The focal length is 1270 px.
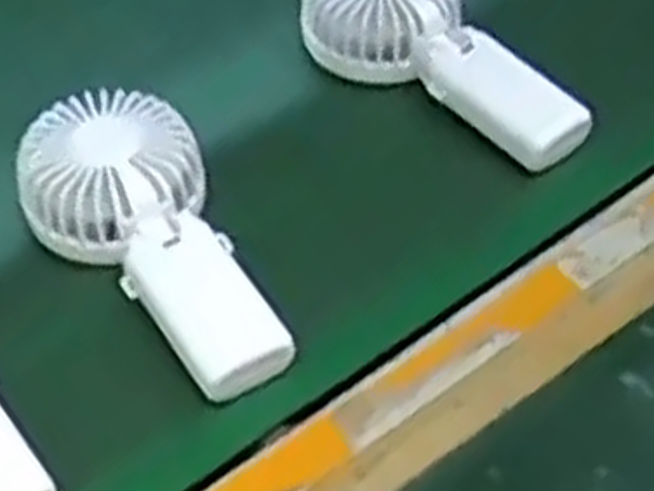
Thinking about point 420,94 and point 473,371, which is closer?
point 473,371

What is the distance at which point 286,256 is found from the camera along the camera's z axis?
28.54 inches

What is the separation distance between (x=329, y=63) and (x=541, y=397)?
0.261 metres

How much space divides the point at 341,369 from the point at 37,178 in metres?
0.214

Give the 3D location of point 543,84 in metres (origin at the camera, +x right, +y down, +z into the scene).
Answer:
(0.113, -0.084, 0.652)

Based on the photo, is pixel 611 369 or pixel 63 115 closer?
pixel 611 369

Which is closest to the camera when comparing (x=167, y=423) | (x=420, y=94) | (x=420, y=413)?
(x=420, y=413)

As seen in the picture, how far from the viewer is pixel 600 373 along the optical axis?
0.559 meters

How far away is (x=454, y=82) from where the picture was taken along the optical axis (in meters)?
0.676

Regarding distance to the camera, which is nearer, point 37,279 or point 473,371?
point 473,371

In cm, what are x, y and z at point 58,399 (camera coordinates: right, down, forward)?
(-12.7, 7.3, 60.9)

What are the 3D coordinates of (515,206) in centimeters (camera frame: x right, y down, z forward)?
(9.9, -2.1, 66.0)

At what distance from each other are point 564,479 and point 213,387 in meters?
0.156

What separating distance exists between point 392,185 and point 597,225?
0.120 m

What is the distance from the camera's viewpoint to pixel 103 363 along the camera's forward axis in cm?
61.0

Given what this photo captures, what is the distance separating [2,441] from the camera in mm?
528

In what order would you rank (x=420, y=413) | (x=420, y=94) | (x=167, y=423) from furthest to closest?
(x=420, y=94)
(x=167, y=423)
(x=420, y=413)

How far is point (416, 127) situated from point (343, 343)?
0.139m

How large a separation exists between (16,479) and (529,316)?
0.762 ft

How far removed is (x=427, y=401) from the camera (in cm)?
54.4

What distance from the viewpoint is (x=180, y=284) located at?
0.576m

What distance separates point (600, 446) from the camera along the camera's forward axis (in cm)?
53.1

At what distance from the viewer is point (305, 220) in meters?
0.712
